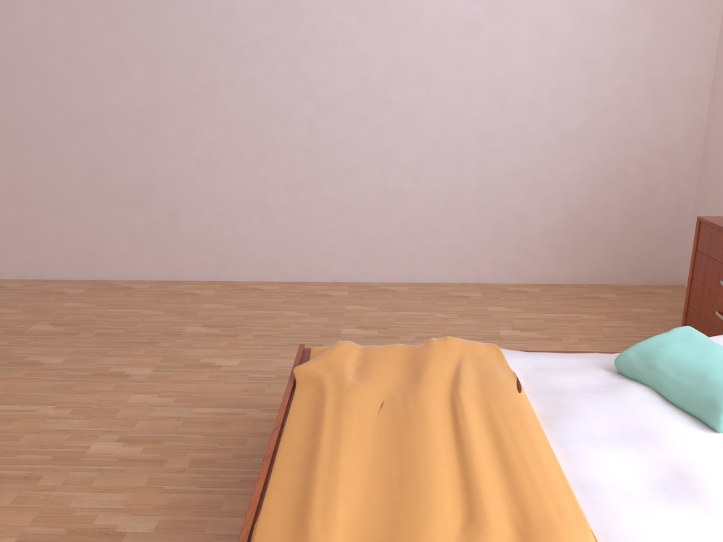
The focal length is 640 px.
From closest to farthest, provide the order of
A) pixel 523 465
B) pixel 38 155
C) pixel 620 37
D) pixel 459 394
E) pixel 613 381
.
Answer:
pixel 523 465
pixel 459 394
pixel 613 381
pixel 620 37
pixel 38 155

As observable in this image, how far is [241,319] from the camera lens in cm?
348

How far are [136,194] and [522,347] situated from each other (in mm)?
2519

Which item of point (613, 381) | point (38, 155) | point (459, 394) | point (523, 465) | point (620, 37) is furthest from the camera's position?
point (38, 155)

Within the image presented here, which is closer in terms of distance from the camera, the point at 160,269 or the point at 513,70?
the point at 513,70

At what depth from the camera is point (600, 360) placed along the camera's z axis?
2.19 m

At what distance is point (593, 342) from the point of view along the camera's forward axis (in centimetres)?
316

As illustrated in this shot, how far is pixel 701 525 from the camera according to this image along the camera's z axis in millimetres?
1385

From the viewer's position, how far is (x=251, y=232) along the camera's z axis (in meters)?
4.06

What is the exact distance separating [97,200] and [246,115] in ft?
3.61

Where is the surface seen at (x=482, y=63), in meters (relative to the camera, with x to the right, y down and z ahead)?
(0.71, -1.21, 3.74)

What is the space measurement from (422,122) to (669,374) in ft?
7.65

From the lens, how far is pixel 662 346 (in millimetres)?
2019

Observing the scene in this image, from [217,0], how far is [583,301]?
9.02ft

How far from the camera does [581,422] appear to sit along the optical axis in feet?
5.93

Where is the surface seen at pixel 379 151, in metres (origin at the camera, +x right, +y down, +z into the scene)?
(0.11, -0.73, 3.90)

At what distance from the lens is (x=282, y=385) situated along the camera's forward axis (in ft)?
8.90

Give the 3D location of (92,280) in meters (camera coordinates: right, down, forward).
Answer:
(-1.75, 0.06, 4.18)

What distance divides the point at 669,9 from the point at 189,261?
323cm

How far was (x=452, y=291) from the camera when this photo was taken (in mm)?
3945

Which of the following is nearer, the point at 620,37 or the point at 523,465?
the point at 523,465

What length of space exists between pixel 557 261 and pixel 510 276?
303 millimetres

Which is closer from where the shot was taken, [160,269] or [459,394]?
[459,394]
